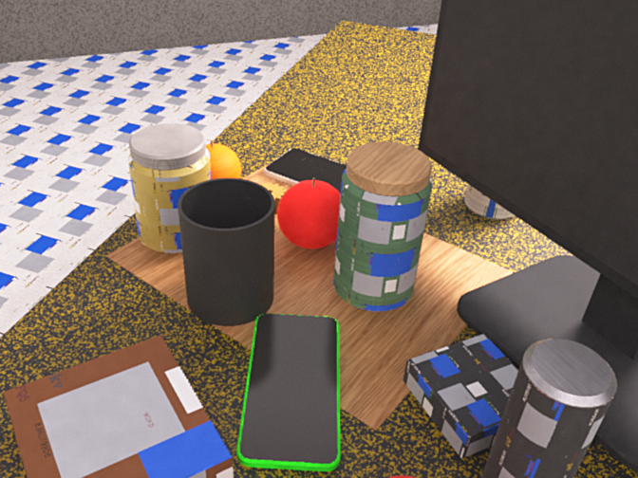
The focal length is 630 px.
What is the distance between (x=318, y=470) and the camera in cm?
46.1

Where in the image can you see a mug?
(228,256)

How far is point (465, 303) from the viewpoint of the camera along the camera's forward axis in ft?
1.984

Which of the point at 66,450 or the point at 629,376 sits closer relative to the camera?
the point at 66,450

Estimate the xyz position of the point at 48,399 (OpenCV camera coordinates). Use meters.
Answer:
(-0.200, 0.119, 0.463)

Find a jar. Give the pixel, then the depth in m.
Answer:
[164, 179], 0.598 m

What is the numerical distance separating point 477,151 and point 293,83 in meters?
0.478

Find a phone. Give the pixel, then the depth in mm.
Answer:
[292,395], 508 mm

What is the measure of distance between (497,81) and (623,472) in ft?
1.119

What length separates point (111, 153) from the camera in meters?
2.220

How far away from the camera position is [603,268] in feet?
1.789

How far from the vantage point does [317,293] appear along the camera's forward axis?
62.1 cm

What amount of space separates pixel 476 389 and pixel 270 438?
0.539 feet

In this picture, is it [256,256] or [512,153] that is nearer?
[256,256]

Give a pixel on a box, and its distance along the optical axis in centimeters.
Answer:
(463, 391), 49.7 centimeters

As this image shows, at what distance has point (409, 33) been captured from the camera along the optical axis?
4.142 feet

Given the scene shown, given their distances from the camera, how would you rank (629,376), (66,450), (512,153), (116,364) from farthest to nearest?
(512,153), (629,376), (116,364), (66,450)

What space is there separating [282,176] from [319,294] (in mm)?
212

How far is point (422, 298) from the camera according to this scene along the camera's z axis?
62.3 cm

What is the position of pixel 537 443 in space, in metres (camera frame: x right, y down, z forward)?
(0.132, 0.123, 0.386)

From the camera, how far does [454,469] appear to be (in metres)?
0.471
